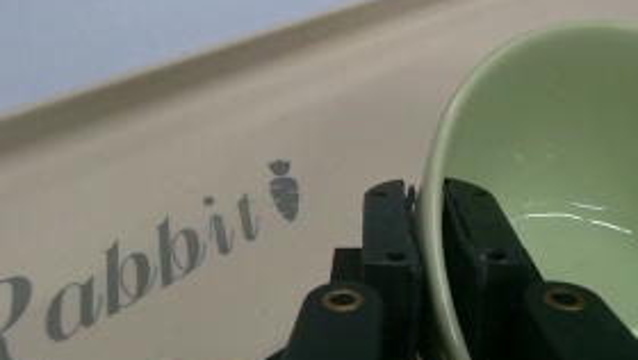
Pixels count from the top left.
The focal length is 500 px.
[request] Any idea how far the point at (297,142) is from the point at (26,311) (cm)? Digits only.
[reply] 8.2
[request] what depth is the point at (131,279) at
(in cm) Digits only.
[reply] 12.7
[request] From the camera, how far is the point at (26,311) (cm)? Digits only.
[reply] 12.0
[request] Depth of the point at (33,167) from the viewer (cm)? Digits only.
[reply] 13.9
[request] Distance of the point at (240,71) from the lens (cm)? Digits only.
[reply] 16.3
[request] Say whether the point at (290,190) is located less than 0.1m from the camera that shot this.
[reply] no
